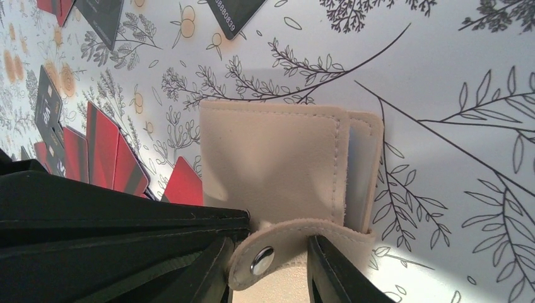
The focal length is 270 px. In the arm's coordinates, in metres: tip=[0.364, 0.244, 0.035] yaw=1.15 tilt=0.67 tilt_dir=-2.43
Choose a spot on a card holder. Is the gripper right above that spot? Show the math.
Card holder: pixel (279, 159)
Where the gripper would land: (274, 250)
Error right in the image ≈ -0.003 m
Error up in the image ≈ 0.031 m
Image right, in the arm's axes = (cos(yaw), sin(yaw)) = (cos(1.15), sin(1.15)) = (0.408, 0.913)
Image up, in the arm's axes = (-sin(yaw), cos(yaw)) = (-0.913, 0.408)
Move = error right · image right + error up · image up = -0.003 · (0.408, 0.913) + 0.031 · (-0.913, 0.408) = (-0.030, 0.010) m
Target = tip + move = (0.364, 0.244) + (-0.030, 0.010) = (0.334, 0.254) m
Length of the move = √((-0.030)² + 0.010²) = 0.032 m
Lined up (within 0.02 m)? 0.032 ≥ 0.02, so no
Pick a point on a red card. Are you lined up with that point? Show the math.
Red card: pixel (183, 192)
Where the gripper would land: (274, 250)
Error right in the image ≈ -0.088 m
Error up in the image ≈ -0.002 m
Image right, in the arm's axes = (cos(yaw), sin(yaw)) = (cos(1.15), sin(1.15)) = (0.408, 0.913)
Image up, in the arm's axes = (-sin(yaw), cos(yaw)) = (-0.913, 0.408)
Move = error right · image right + error up · image up = -0.088 · (0.408, 0.913) + (-0.002) · (-0.913, 0.408) = (-0.034, -0.081) m
Target = tip + move = (0.364, 0.244) + (-0.034, -0.081) = (0.330, 0.163) m
Length of the move = √((-0.034)² + (-0.081)²) = 0.088 m
Lined up (within 0.02 m)? 0.088 ≥ 0.02, so no
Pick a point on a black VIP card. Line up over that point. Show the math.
Black VIP card: pixel (231, 14)
Where the gripper would land: (274, 250)
Error right in the image ≈ -0.038 m
Error up in the image ≈ 0.090 m
Image right, in the arm's axes = (cos(yaw), sin(yaw)) = (cos(1.15), sin(1.15)) = (0.408, 0.913)
Image up, in the arm's axes = (-sin(yaw), cos(yaw)) = (-0.913, 0.408)
Move = error right · image right + error up · image up = -0.038 · (0.408, 0.913) + 0.090 · (-0.913, 0.408) = (-0.098, 0.002) m
Target = tip + move = (0.364, 0.244) + (-0.098, 0.002) = (0.266, 0.246) m
Length of the move = √((-0.098)² + 0.002²) = 0.098 m
Lined up already (within 0.02 m)? 0.098 ≥ 0.02, so no
